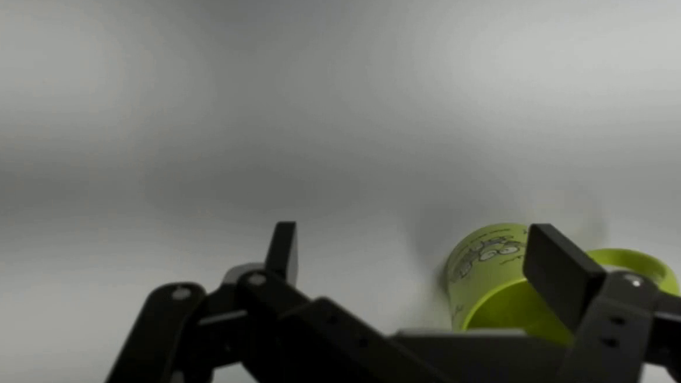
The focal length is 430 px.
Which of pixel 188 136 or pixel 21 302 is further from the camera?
pixel 21 302

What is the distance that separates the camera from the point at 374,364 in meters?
0.078

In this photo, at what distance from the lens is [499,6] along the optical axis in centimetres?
27.6

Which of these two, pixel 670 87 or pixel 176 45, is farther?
pixel 176 45

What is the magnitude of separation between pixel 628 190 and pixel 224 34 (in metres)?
0.297

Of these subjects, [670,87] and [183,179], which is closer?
[670,87]

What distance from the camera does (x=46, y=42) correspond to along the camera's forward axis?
0.329 metres

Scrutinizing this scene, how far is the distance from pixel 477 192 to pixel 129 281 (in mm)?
292

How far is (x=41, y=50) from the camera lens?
33.1cm

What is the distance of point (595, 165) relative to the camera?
286mm

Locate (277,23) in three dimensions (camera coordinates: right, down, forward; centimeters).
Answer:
(-4.4, -11.8, 29.8)

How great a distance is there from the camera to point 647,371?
0.307 metres

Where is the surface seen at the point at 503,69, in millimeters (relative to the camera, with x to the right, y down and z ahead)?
(107, -81, 283)

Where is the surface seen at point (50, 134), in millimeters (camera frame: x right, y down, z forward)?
(-236, -46, 344)

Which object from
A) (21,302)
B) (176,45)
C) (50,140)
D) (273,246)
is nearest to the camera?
(273,246)

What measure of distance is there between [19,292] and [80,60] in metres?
0.218

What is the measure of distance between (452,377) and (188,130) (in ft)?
0.955

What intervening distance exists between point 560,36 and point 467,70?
0.059 meters

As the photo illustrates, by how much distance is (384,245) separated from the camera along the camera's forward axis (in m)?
0.319

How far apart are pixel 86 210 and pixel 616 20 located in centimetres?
41.0

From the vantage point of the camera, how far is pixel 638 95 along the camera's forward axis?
0.899 feet

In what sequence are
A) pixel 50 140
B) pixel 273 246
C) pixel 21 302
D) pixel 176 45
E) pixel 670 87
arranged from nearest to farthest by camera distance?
1. pixel 273 246
2. pixel 670 87
3. pixel 176 45
4. pixel 50 140
5. pixel 21 302

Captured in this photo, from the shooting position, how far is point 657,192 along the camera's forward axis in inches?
11.18
